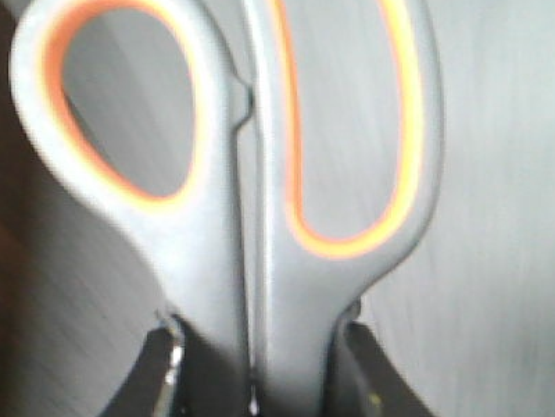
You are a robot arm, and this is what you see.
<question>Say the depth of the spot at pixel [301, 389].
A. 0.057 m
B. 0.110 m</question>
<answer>B</answer>
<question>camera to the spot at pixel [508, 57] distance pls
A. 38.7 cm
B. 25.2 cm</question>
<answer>A</answer>
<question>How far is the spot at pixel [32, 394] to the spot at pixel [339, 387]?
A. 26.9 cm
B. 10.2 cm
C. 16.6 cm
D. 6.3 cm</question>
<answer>A</answer>
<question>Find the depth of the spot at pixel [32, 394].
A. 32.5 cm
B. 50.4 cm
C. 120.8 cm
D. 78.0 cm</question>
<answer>A</answer>
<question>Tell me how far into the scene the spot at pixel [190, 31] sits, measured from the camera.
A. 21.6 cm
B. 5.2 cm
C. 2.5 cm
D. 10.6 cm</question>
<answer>D</answer>
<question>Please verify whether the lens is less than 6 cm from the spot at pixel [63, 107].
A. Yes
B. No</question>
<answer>B</answer>
